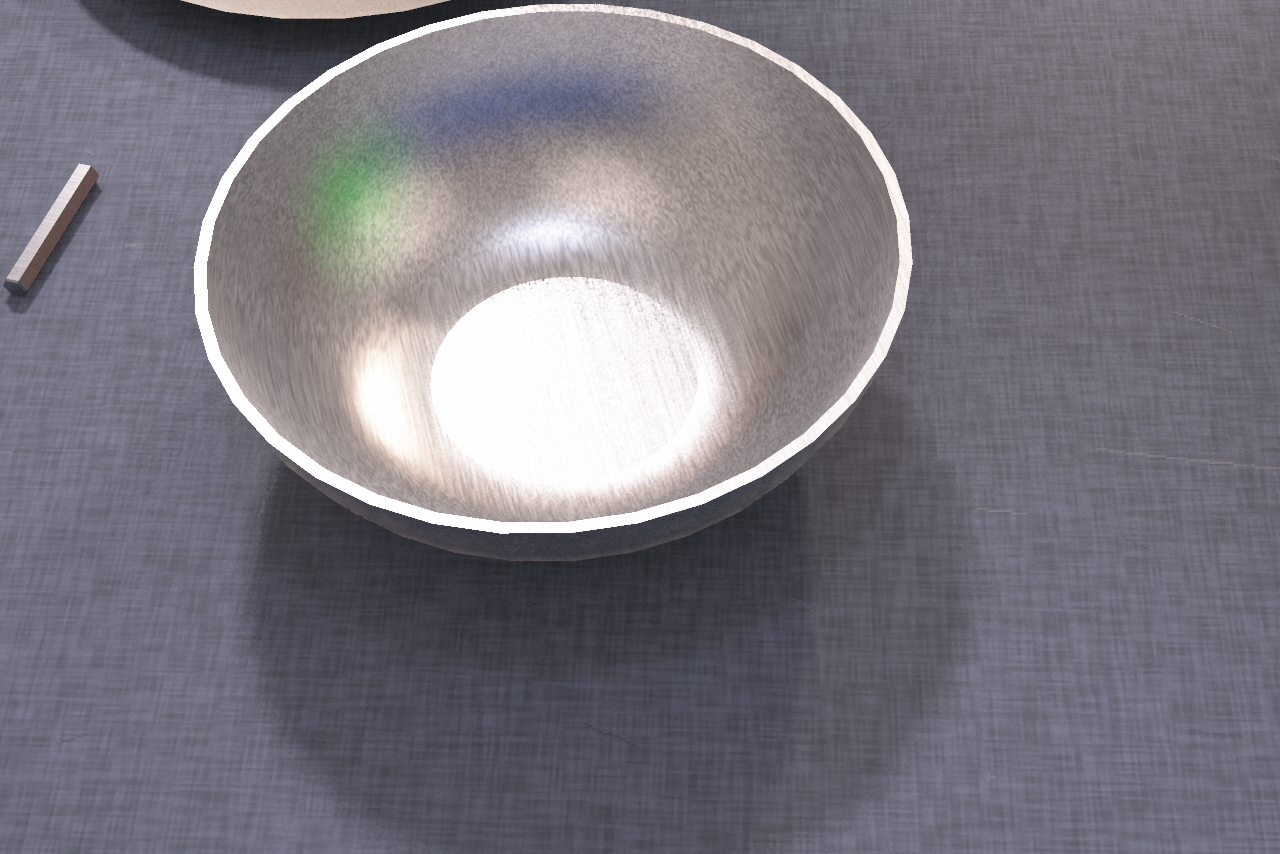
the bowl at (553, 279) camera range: 58 centimetres
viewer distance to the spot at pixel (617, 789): 49 centimetres
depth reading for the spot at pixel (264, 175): 55 centimetres
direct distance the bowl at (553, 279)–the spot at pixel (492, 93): 5 centimetres
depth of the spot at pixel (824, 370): 54 centimetres
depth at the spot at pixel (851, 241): 55 centimetres
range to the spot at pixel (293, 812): 49 centimetres
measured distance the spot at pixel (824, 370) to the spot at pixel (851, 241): 4 centimetres
